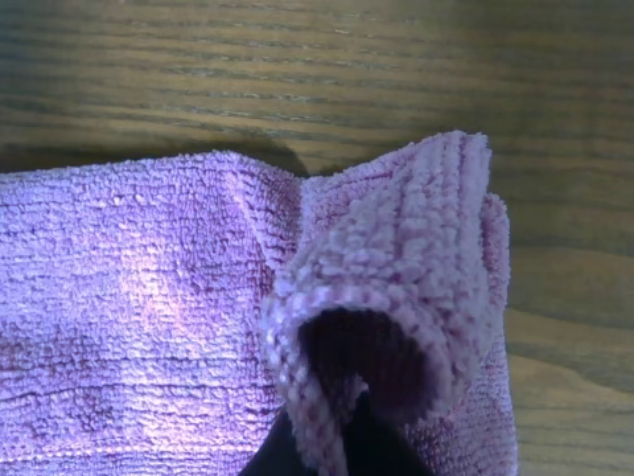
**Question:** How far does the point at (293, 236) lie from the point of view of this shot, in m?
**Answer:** approximately 0.141 m

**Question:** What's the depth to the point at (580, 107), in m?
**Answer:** approximately 0.146 m

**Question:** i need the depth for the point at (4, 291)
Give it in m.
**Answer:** approximately 0.147 m

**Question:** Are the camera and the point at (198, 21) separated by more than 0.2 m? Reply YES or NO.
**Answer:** NO

